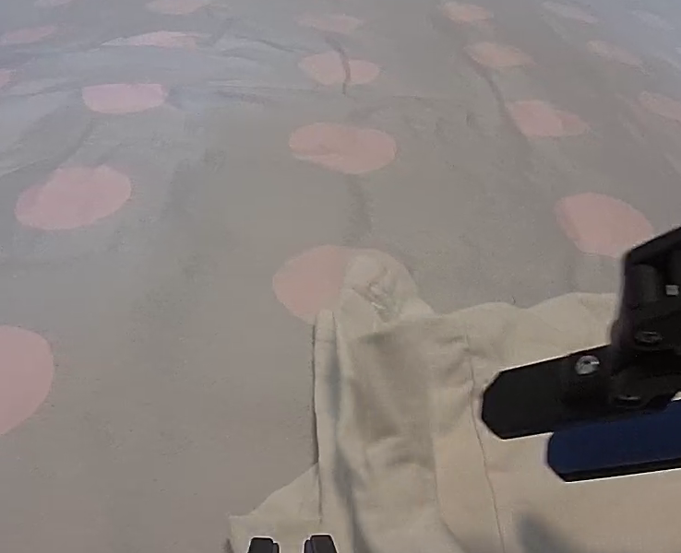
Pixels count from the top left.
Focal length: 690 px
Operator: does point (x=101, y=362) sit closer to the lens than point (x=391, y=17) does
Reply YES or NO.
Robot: YES
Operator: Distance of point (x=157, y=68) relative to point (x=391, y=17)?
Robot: Roughly 27cm in a straight line.
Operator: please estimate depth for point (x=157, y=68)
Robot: Around 57cm.
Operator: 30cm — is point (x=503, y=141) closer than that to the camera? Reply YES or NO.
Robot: NO
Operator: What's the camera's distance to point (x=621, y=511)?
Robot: It's 25cm away.
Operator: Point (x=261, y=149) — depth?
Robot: I'd say 46cm.
